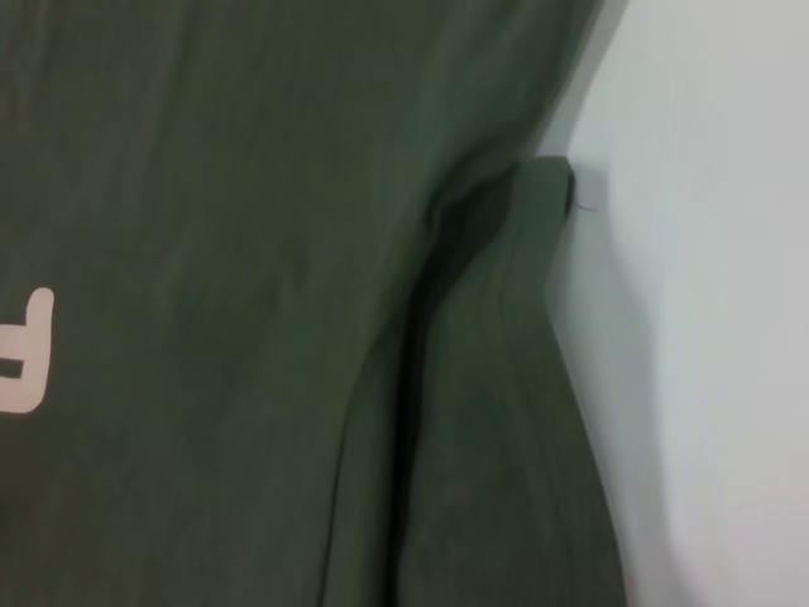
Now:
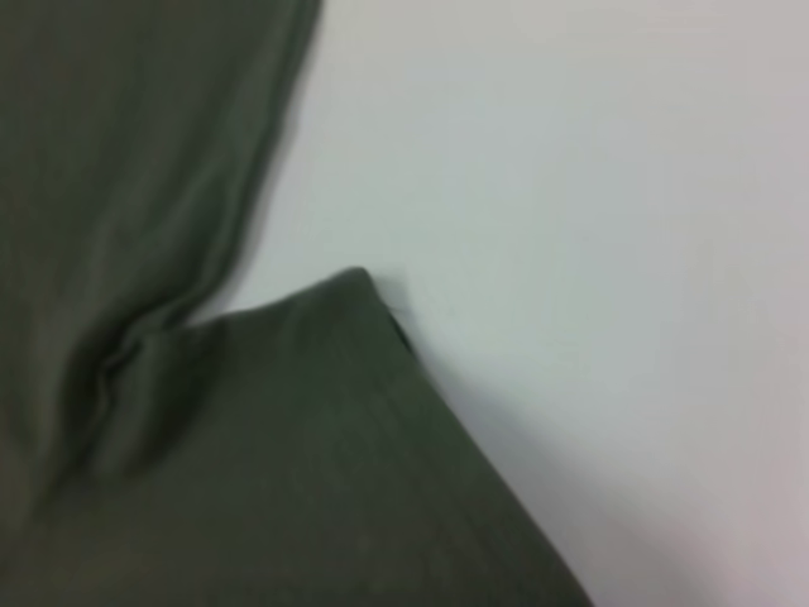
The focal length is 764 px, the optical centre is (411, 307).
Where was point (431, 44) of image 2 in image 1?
out of view
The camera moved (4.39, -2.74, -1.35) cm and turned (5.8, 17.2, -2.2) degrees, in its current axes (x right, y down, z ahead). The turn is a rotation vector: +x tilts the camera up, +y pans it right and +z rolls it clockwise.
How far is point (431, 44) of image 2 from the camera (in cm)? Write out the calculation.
Same point in image 1: out of view, so can't triangulate
Depth by eye ≈ 32.3 cm
